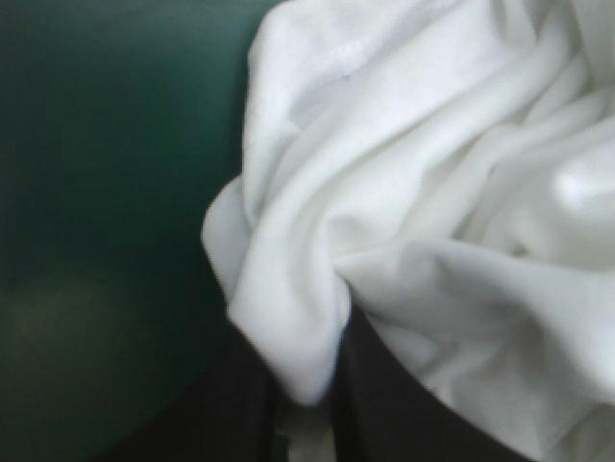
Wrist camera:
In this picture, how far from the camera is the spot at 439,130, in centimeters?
10.8cm
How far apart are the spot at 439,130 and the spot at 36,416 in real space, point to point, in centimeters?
11.7cm
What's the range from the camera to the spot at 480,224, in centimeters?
10.9cm
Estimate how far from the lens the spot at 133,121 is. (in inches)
3.9in
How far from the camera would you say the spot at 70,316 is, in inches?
4.3in
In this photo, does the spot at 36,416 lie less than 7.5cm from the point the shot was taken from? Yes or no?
No
